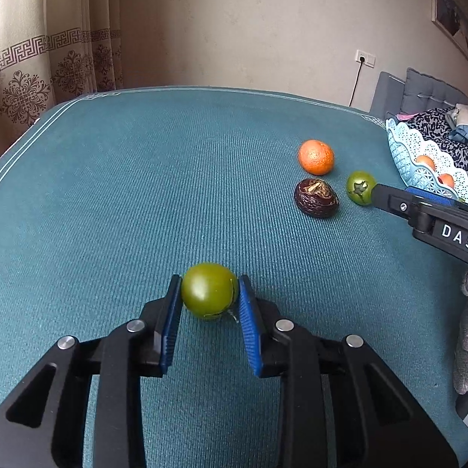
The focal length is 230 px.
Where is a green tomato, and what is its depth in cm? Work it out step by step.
Location: (209, 287)
Opposite edges: (188, 308), (228, 268)
Span in the image = sqrt((228 - 188)^2 + (308 - 268)^2) = 57 px
Actual span ≈ 2.8 cm
Depth = focal length * actual span / span in the image = 230 * 2.8 / 57 = 11.3 cm
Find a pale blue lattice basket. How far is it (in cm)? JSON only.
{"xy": [403, 156], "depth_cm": 20.6}
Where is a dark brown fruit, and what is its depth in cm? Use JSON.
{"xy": [316, 199], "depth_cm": 17.5}
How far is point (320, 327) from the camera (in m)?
0.12
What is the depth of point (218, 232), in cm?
17.0
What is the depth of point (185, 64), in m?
1.11
